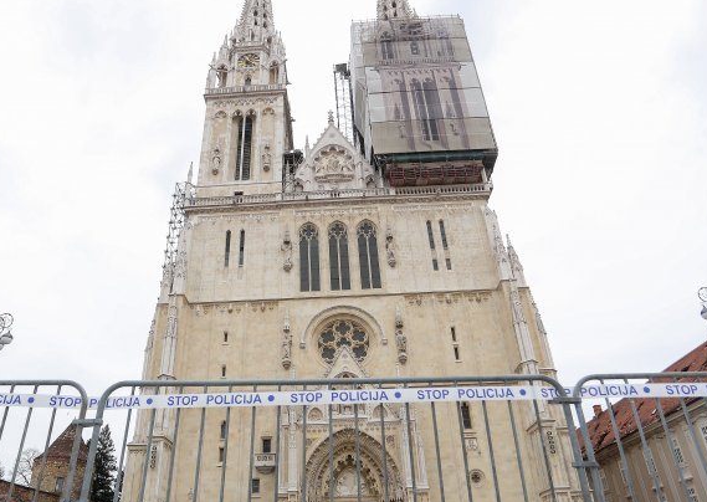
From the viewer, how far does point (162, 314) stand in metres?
21.5

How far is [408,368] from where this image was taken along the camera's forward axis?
21.7 meters

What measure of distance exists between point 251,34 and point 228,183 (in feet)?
45.6

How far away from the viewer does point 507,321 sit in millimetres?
22500

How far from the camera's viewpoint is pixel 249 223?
25.5 meters

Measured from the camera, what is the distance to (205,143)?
28.6 m

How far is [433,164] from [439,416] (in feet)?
44.8

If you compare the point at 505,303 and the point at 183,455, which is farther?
the point at 505,303

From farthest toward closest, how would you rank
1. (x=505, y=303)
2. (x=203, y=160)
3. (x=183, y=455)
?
(x=203, y=160), (x=505, y=303), (x=183, y=455)

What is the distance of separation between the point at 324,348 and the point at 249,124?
48.1 feet

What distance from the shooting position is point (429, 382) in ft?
15.3

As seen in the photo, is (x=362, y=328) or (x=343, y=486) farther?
(x=362, y=328)

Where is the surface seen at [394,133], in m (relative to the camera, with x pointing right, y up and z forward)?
(2.11, 6.23, 28.33)

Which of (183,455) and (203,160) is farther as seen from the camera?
(203,160)

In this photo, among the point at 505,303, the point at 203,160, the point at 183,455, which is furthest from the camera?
the point at 203,160

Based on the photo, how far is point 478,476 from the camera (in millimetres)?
19511

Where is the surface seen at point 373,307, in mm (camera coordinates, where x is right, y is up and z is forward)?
(856, -2571, 23300)

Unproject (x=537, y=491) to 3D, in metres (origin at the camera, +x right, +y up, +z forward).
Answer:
(6.74, -8.88, 19.16)

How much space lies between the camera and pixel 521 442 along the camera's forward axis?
20.3 m

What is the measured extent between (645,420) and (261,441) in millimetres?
20150

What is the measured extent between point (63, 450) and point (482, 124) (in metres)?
34.2

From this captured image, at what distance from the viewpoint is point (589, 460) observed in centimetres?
414

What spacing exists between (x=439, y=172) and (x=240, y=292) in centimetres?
1224
